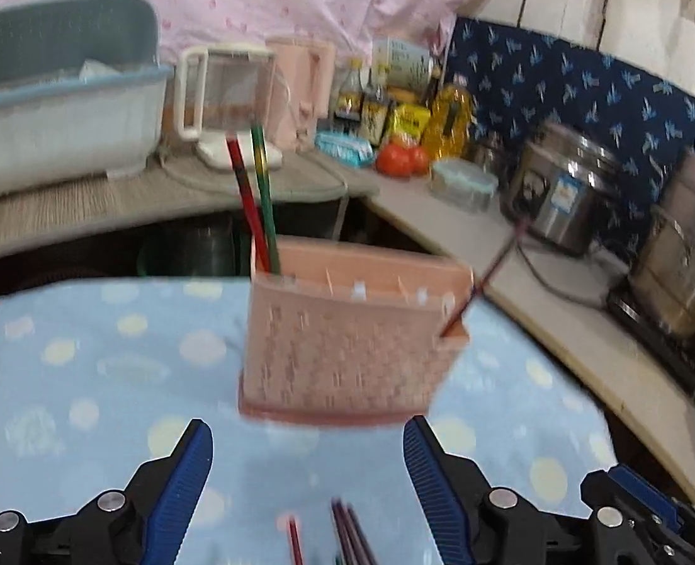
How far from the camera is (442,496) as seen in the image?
0.080 metres

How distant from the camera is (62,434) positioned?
0.243 meters

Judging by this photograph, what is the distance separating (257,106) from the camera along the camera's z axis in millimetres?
750

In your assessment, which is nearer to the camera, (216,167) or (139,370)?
(139,370)

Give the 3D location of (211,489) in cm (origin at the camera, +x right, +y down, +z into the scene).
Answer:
(-10.2, 15.8, 25.3)

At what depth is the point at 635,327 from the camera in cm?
55.9

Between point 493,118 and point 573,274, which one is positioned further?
point 493,118

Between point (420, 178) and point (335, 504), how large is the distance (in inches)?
32.10

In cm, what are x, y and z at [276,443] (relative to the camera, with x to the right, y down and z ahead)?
(-5.9, 13.6, 30.5)

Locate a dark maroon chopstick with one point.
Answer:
(501,255)

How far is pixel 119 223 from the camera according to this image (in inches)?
17.66

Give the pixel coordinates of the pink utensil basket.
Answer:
(341, 347)

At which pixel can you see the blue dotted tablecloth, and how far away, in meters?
(84, 390), 0.288 meters

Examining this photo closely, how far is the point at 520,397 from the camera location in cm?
42.4

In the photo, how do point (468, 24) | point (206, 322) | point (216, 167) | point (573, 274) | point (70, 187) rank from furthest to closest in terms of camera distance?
point (468, 24) > point (573, 274) > point (216, 167) > point (70, 187) > point (206, 322)

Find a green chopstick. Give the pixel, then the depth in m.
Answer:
[265, 194], 0.282 m

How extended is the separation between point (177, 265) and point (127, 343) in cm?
40.7

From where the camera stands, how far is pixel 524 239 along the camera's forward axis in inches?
30.80

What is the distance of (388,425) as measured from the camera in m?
0.349

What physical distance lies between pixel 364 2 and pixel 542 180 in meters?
0.688

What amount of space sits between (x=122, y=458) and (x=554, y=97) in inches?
48.56
